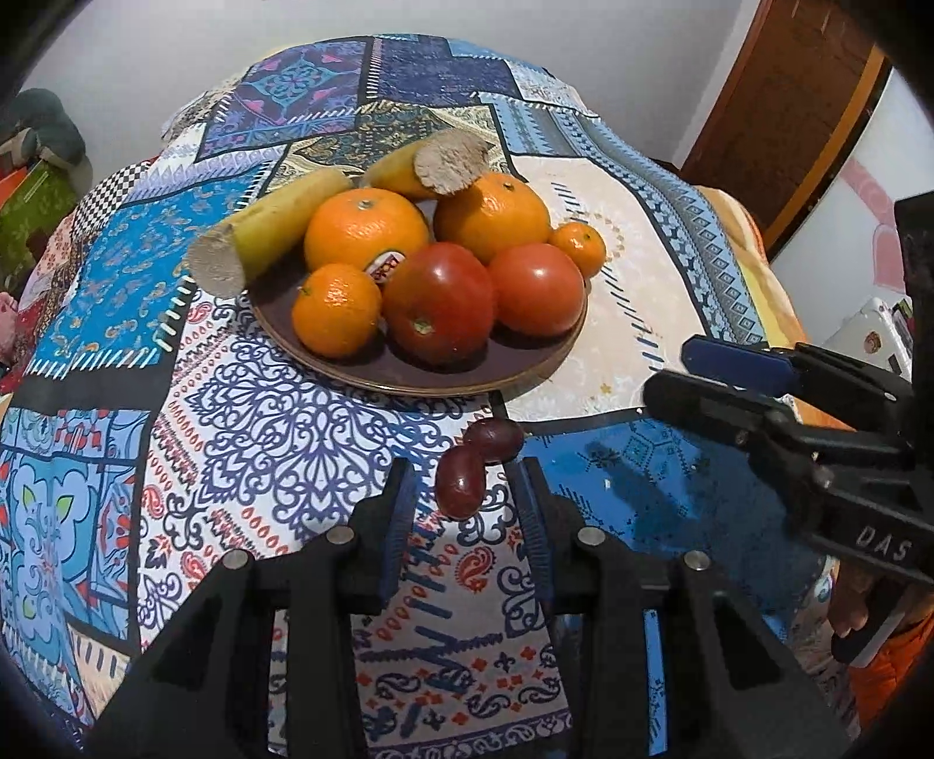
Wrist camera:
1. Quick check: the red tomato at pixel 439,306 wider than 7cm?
No
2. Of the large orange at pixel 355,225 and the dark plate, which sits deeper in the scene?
The dark plate
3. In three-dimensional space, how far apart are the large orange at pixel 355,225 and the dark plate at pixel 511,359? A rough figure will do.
9cm
